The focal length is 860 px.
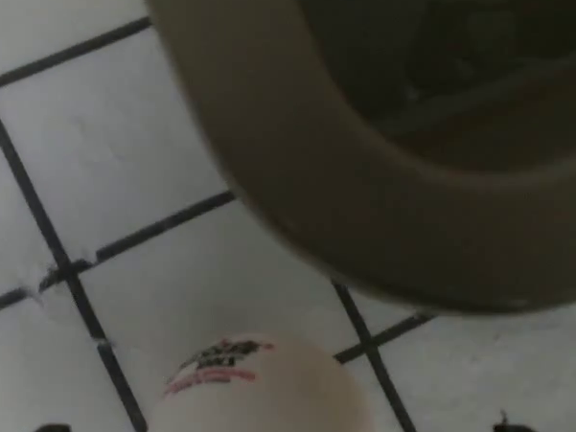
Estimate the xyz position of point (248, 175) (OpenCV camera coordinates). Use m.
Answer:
(-0.004, -0.004, 0.089)

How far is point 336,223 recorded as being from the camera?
0.09 m

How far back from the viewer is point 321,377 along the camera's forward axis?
145 millimetres

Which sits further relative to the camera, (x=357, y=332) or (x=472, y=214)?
(x=357, y=332)

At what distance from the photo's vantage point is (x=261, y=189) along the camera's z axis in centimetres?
8.8

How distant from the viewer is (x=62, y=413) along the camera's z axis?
0.16 metres

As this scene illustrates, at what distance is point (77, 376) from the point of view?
166 mm

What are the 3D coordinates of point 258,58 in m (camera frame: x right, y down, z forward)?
(-0.003, -0.016, 0.091)

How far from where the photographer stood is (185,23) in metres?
0.09

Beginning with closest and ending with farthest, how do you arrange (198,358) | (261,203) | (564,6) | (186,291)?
(261,203) → (198,358) → (186,291) → (564,6)

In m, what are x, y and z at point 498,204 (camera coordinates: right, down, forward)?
(0.022, -0.001, 0.091)

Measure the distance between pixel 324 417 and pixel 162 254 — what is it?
52mm

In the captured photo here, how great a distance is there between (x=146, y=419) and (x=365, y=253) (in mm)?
93

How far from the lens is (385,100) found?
18.2 cm

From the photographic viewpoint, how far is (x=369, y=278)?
88 millimetres

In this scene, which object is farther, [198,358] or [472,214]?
[198,358]

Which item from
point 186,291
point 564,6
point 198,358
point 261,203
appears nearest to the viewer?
point 261,203

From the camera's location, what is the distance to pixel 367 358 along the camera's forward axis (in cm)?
17.5

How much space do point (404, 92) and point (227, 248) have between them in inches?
1.94

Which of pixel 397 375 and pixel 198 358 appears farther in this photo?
pixel 397 375

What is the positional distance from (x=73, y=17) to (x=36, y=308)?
0.198 ft

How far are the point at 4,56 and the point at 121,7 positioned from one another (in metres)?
0.03

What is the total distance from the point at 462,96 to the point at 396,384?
0.06m
